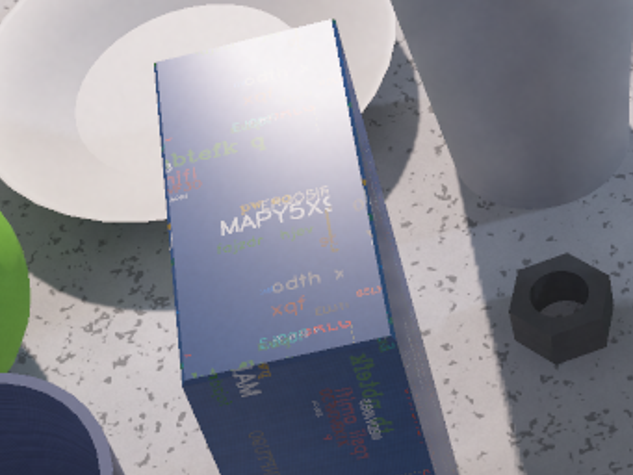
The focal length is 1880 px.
Query: Of point [123, 47] and the nut seen at [555, 288], which is a longer way from the camera?
Result: Of point [123, 47] and the nut seen at [555, 288], the more distant from the viewpoint is point [123, 47].
Query: How far from the camera would you say point [424, 36] is (millimetres)?
Result: Looking through the camera, point [424, 36] is about 519 millimetres away.
Query: In this picture, how far from the camera is point [561, 110] (millimetres)?
Result: Seen from the camera, point [561, 110] lies at a depth of 533 millimetres.
